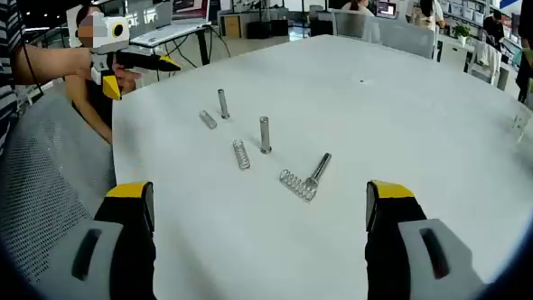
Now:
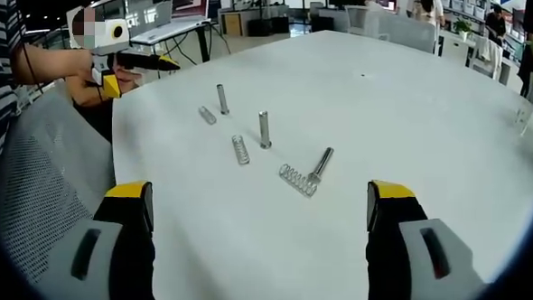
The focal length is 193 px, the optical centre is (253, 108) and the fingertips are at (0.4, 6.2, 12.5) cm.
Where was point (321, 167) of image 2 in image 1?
[319, 172]
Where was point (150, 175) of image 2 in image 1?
[151, 179]
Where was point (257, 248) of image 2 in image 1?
[258, 251]
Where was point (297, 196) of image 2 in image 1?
[296, 201]
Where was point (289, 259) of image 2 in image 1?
[288, 262]
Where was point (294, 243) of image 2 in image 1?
[293, 246]
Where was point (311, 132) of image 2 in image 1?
[309, 137]
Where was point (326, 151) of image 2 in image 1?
[324, 156]
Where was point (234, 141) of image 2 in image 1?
[235, 146]
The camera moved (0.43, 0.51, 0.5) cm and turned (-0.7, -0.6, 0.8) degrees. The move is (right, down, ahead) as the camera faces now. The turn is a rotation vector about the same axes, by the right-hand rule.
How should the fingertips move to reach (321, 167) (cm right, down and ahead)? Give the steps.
Match in image 1: (319, 172)
Lens distortion: small
With the camera's turn undone = (319, 172) rotated by (0.7, 0.6, -0.8) degrees = (322, 169)
Disparity in y = 169 - 167 = 2 px, too small to triangulate
Depth by eye: about 22.9 cm
Right of the camera: about 8.8 cm
Down from the camera: about 7.6 cm
Offset = (right, down, depth) - fingertips = (8.8, 7.6, 22.9) - (0.4, 6.2, 12.5) = (8.4, 1.4, 10.4) cm
Would closing now pinch that exact spot? no
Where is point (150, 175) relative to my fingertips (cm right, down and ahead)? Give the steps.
Match in image 1: (151, 179)
Lens distortion: too large to triangulate
Depth by eye: about 24.4 cm
Right of the camera: about -15.3 cm
Down from the camera: about 10.0 cm
Offset = (right, down, depth) - fingertips = (-15.3, 10.0, 24.4) - (0.4, 6.2, 12.5) = (-15.7, 3.8, 11.9) cm
Would closing now pinch that exact spot? no
